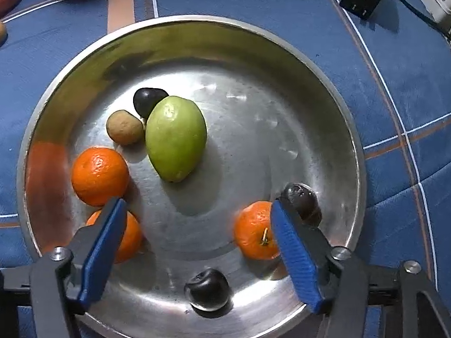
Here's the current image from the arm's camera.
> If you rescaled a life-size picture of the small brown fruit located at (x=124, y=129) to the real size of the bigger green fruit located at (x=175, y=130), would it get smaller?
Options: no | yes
no
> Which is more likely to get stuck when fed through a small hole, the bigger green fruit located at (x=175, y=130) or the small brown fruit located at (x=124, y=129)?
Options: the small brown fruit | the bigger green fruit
the bigger green fruit
